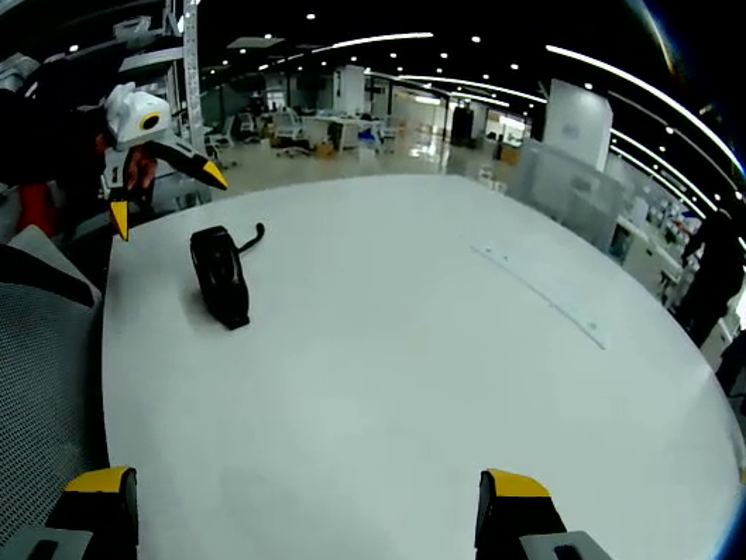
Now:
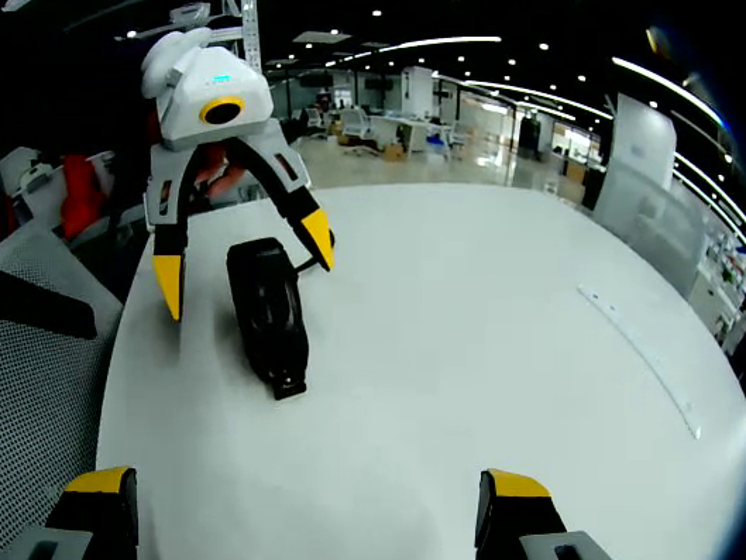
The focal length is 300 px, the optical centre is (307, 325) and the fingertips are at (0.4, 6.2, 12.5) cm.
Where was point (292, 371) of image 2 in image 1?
[238, 309]
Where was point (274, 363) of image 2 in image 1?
[225, 308]
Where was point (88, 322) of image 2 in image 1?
[88, 292]
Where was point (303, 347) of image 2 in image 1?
[245, 297]
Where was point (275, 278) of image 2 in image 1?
[225, 248]
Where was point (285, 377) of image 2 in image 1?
[235, 316]
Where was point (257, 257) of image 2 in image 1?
[211, 237]
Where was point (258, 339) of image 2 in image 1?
[215, 293]
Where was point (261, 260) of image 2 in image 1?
[216, 238]
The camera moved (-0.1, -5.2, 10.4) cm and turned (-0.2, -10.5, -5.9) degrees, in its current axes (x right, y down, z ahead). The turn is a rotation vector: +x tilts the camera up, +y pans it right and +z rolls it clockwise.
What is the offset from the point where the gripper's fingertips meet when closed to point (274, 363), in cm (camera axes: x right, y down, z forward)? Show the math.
In image 1: (225, 308)
Lens distortion: small
With the camera's turn undone = (225, 308) rotated by (0.2, 10.5, 5.9) degrees = (284, 302)
Shift in y = 302 - 363 = -61 px
Pixels from centre = 302 - 325 = -23 px
Depth = (focal length × move down - pixels from centre × move ahead) / shift = (300 × (-5.2) - (-23) × 10.4) / (-61) = (-1560 - (-239.2)) / (-61) = -1320.8 / (-61) = 21.7 cm
Right of the camera = (x - centre x) × depth / focal length = (274 - 307) × 21.7 / 300 = -2.4 cm
Down from the camera = (y - centre y) × depth / focal length = (363 - 325) × 21.7 / 300 = 2.7 cm
From the fingertips = (right, down, depth) - fingertips = (-2.4, 2.7, 21.7) - (0.4, 6.2, 12.5) = (-2.8, -3.5, 9.2) cm
Would closing now pinch that exact spot? no
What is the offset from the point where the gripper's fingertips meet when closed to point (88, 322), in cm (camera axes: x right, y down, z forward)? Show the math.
In image 1: (88, 292)
Lens distortion: too large to triangulate
Estimated depth ≈ 21.1 cm
Right of the camera ≈ -19.2 cm
Down from the camera ≈ -0.3 cm
From the fingertips = (right, down, depth) - fingertips = (-19.2, -0.3, 21.1) - (0.4, 6.2, 12.5) = (-19.6, -6.5, 8.6) cm
Would closing now pinch that exact spot? no
